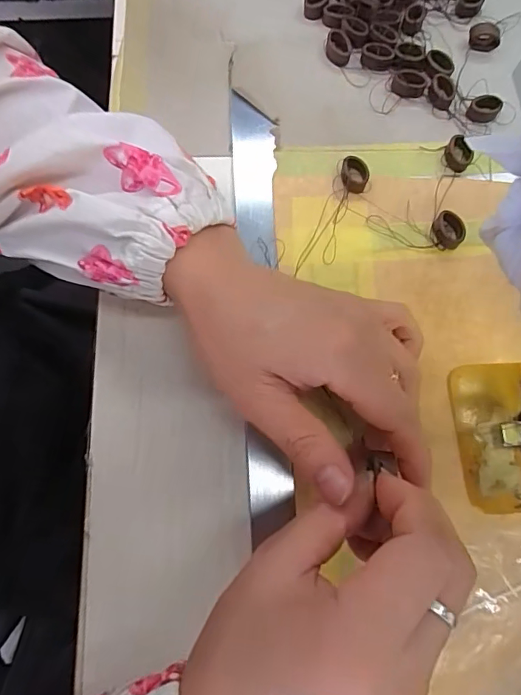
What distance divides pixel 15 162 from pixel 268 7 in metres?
0.215

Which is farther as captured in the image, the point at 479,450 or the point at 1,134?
the point at 479,450

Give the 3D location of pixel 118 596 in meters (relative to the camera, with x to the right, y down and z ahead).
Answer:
(-0.064, 0.111, 0.238)

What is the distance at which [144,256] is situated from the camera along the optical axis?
0.673ft

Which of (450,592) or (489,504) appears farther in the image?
(489,504)

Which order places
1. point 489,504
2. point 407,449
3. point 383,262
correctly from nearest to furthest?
point 407,449 < point 489,504 < point 383,262

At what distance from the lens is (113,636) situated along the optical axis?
0.234 metres

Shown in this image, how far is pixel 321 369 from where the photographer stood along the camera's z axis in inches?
7.39

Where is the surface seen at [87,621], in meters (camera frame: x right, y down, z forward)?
(-0.077, 0.121, 0.236)

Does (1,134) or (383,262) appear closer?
(1,134)

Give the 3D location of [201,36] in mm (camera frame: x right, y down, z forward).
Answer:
(-38, -209, 302)

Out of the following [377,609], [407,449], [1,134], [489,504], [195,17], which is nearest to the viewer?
[377,609]

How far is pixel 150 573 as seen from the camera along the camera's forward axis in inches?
9.43

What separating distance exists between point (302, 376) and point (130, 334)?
4.52 inches

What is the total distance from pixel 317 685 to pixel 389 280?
0.622 ft

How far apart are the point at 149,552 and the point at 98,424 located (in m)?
0.066

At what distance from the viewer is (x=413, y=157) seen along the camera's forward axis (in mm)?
285

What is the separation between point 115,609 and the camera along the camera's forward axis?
0.237 m

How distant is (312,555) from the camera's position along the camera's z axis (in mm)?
179

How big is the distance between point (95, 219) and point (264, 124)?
0.142 m

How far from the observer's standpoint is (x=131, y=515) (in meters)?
0.245

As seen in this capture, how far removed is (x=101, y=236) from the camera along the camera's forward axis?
0.691 feet

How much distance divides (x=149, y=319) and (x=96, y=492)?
0.294 ft
